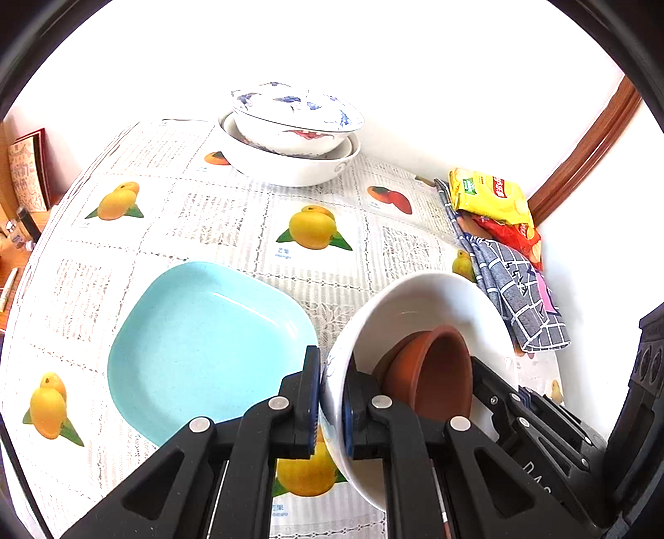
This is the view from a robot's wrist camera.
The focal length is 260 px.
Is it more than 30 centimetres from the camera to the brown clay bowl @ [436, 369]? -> No.
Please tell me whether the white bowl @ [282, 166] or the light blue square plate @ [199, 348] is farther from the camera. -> The white bowl.
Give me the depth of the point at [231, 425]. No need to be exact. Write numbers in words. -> Seven centimetres.
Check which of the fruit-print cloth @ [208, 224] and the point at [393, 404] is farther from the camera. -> The fruit-print cloth @ [208, 224].
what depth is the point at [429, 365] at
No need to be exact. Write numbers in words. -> Thirteen centimetres.
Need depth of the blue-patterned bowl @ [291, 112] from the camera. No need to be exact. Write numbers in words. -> Thirty-two centimetres.
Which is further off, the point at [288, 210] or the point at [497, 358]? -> The point at [288, 210].
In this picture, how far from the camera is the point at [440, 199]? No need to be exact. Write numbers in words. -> Forty-five centimetres.
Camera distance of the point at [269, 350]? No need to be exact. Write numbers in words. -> Twenty centimetres.
